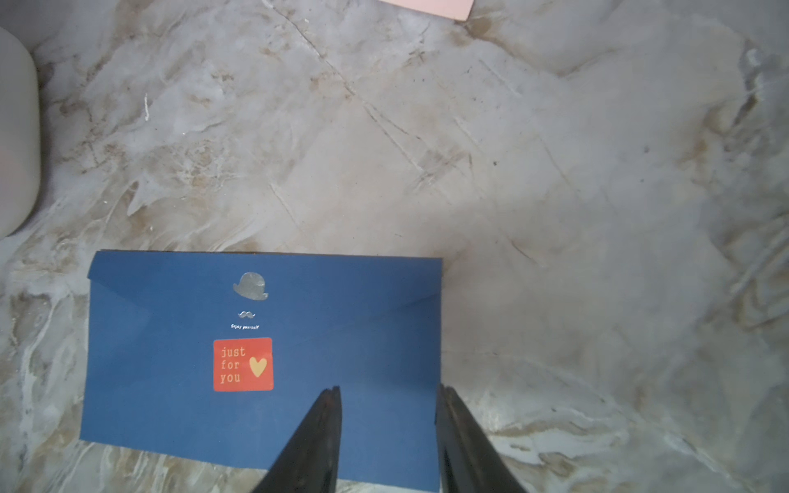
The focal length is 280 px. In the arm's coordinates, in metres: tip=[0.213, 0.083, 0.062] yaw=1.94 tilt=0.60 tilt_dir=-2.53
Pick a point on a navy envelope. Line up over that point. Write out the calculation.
Navy envelope: pixel (349, 314)
Going straight down, the gripper lands at: (406, 360)
Offset right in the image ≈ -0.031 m
Offset up in the image ≈ 0.022 m
Image right, in the arm's axes = (cos(yaw), sin(yaw)) = (cos(1.94), sin(1.94)) = (-0.361, 0.933)
Image up, in the arm's axes = (-sin(yaw), cos(yaw)) = (-0.933, -0.361)
Move = offset right × image right + offset up × image up = -0.031 × (-0.361, 0.933) + 0.022 × (-0.933, -0.361) = (-0.009, -0.037) m
New position = tip + move = (0.213, 0.083) + (-0.009, -0.037) = (0.204, 0.046) m
Distance to move = √((-0.009)² + (-0.037)²) = 0.038 m
Lined up before the move (within 0.02 m)? 0.038 ≥ 0.02, so no
